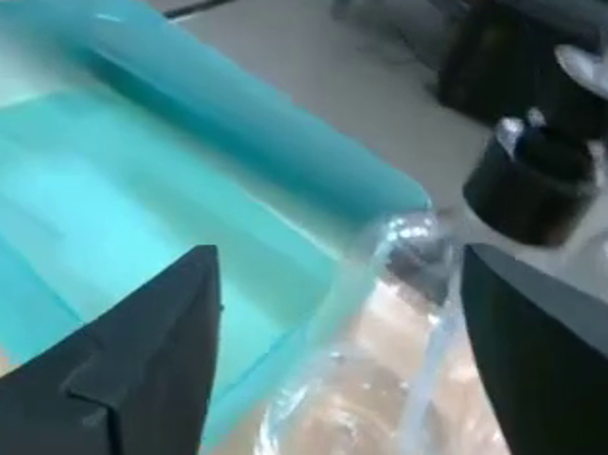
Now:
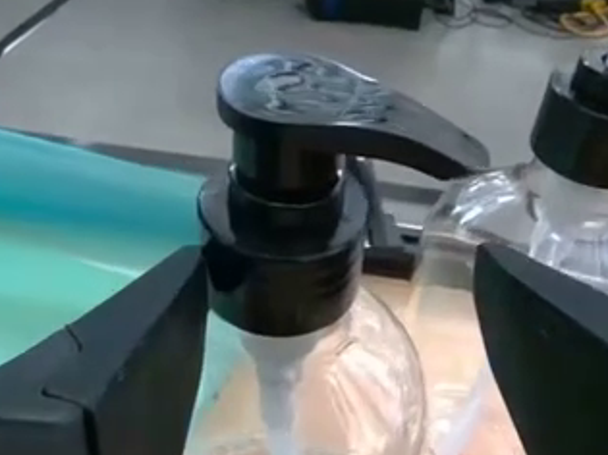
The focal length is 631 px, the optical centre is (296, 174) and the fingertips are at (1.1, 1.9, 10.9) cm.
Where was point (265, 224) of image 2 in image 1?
[529, 153]
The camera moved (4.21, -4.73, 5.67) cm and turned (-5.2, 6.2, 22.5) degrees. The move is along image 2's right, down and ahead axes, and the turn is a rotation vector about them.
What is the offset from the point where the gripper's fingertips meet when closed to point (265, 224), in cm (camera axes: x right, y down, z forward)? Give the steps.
In image 1: (529, 153)
Lens distortion: small
Corrected for the turn = (529, 153) rotated by (5.2, -6.2, -22.5) degrees = (422, 25)
Parallax in y = 25 - 224 = -199 px
Pixels from centre = 25 - 174 = -149 px
Depth = (focal length * move down - pixels from centre * move ahead) / parallax = (631 * (-4.73) - (-149) * 5.67) / (-199) = (-2984.63 - (-844.83)) / (-199) = -2139.8 / (-199) = 10.8 cm
Right of the camera = (x - centre x) * depth / focal length = (265 - 296) * 10.8 / 631 = -0.5 cm
Down from the camera = (y - centre y) * depth / focal length = (224 - 174) * 10.8 / 631 = 0.9 cm
From the fingertips = (right, down, depth) - fingertips = (-0.5, 0.9, 10.8) - (1.1, 1.9, 10.9) = (-1.6, -1.0, -0.1) cm
Is that point where the fingertips would close? yes
